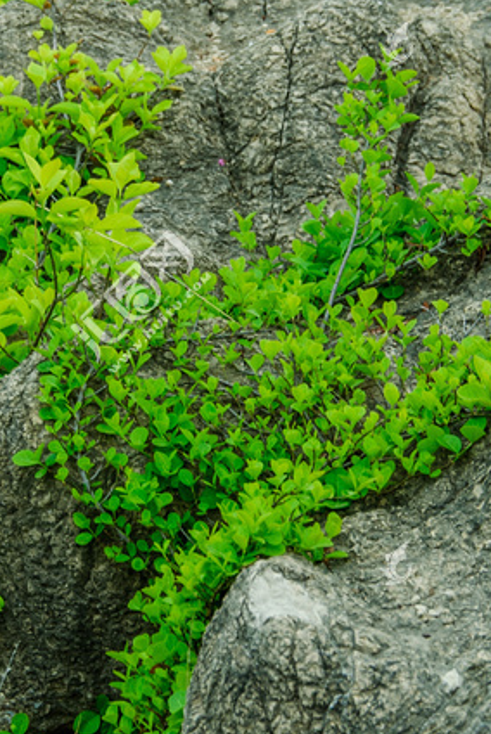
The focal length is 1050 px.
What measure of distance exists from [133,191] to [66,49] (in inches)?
28.9

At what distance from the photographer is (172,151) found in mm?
3607

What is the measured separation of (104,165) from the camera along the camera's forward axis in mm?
3410

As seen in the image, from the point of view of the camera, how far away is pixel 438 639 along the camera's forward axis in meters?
2.33

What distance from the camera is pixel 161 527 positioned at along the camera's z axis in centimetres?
276

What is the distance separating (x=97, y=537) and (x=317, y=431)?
0.66 m

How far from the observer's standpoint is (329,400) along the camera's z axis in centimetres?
279

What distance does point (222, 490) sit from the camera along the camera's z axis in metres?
2.84

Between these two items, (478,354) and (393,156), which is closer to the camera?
(478,354)

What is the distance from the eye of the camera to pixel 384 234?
3190 millimetres

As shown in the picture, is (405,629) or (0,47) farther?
(0,47)

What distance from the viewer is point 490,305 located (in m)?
2.84

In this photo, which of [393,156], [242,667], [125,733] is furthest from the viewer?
[393,156]

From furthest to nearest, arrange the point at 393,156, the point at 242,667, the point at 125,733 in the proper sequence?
the point at 393,156 > the point at 125,733 > the point at 242,667

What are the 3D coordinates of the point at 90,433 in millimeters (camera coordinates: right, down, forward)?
(-422, 180, 2831)

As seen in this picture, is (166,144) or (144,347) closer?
(144,347)

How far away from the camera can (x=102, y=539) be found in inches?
113

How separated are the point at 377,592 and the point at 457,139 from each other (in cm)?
173

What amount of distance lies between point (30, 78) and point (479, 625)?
7.01 feet

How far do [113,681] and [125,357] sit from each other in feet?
2.81

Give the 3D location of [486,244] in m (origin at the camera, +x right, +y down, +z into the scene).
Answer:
(0.70, -0.36, 3.15)

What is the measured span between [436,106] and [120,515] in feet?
5.84

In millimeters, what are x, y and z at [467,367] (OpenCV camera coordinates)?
(545, -1, 2668)
